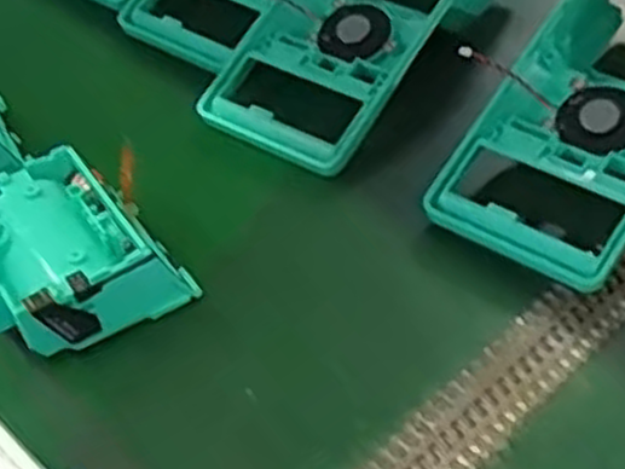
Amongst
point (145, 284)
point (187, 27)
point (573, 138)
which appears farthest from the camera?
point (187, 27)

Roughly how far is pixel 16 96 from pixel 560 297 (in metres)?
0.342

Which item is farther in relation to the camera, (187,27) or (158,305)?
(187,27)

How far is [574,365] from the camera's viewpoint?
0.358m

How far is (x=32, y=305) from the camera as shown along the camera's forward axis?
0.344 m

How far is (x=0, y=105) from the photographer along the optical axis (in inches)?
18.92

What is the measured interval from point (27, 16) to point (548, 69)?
0.305 meters

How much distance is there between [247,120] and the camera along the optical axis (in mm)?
453

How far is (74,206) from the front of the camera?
0.380 metres

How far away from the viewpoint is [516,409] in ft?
1.131

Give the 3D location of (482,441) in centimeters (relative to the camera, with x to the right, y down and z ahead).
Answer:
(5.9, 7.2, 33.6)

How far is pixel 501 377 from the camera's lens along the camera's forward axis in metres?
0.353

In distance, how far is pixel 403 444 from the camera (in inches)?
13.21

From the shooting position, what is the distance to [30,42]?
0.565 meters

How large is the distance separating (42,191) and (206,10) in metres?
0.190

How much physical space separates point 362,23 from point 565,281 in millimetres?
166

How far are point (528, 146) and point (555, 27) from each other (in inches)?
2.25

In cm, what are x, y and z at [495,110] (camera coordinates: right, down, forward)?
(7.8, -5.3, 41.9)

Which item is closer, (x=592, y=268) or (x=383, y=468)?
(x=383, y=468)

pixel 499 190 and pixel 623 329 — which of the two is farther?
pixel 499 190

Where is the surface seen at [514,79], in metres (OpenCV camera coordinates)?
(0.088, -0.067, 0.427)

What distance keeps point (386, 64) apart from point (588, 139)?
0.100 metres

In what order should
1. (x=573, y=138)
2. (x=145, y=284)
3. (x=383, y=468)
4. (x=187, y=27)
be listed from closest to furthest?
(x=383, y=468) < (x=145, y=284) < (x=573, y=138) < (x=187, y=27)
